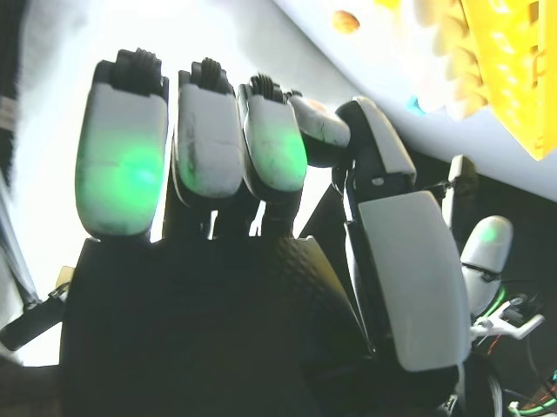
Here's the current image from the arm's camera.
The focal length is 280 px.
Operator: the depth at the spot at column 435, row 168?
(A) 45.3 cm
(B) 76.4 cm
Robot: (B)
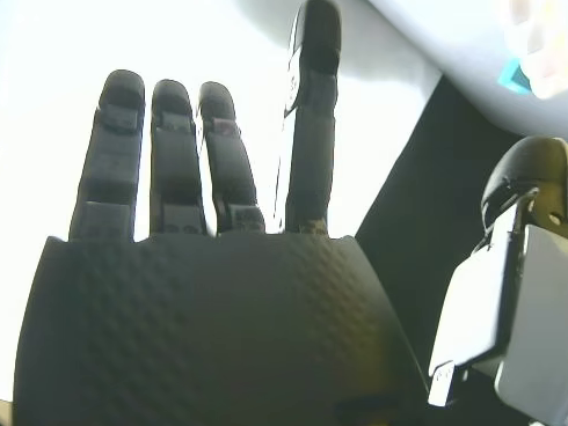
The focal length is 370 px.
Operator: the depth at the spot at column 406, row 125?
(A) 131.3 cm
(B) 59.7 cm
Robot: (B)
